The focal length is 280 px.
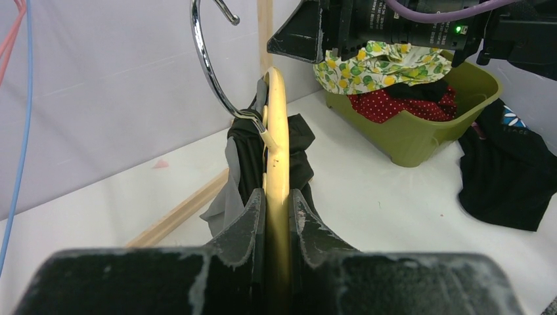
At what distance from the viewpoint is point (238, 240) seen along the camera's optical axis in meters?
0.081

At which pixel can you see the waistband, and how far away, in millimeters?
(245, 165), 207 millimeters

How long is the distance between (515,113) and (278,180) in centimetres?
85.3

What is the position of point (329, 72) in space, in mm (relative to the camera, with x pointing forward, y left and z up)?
(648, -106, 196)

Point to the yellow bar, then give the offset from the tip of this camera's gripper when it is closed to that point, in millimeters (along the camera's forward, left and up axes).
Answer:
(277, 151), offset (-2, 1, 22)

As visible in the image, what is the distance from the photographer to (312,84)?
2.766 ft

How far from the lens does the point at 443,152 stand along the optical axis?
0.721 meters

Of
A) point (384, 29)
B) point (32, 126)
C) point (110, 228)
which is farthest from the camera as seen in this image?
point (110, 228)

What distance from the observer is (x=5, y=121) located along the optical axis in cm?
48.2

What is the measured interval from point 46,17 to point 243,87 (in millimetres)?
389

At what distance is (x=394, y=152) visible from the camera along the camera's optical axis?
0.672m

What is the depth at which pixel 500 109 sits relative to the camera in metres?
0.718

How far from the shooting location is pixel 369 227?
1.928 feet

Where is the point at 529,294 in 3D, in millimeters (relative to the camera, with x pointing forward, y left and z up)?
(508, -445, -245)

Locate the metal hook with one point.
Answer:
(209, 65)

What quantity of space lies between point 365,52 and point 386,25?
34.0 centimetres

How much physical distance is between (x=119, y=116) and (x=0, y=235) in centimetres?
33.8

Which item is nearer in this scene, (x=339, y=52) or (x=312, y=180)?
(x=339, y=52)

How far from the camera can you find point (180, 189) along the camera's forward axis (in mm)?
644
